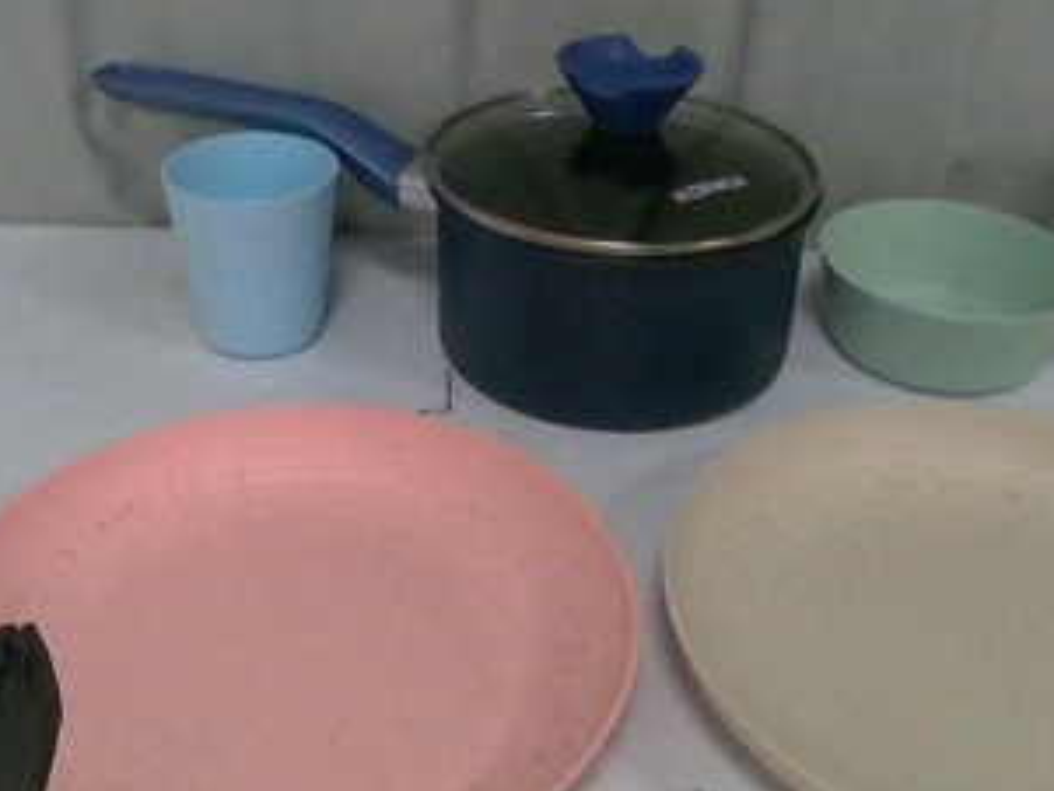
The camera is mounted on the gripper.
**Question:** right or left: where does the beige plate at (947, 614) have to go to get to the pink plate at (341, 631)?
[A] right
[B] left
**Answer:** B

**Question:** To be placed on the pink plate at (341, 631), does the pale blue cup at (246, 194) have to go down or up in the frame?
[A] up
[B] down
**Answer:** B

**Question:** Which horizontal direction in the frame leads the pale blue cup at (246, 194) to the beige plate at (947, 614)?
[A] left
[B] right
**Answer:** B

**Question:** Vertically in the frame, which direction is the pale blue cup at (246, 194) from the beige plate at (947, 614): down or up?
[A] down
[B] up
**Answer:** B

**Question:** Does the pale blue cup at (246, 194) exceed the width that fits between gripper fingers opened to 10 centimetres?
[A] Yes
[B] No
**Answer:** B

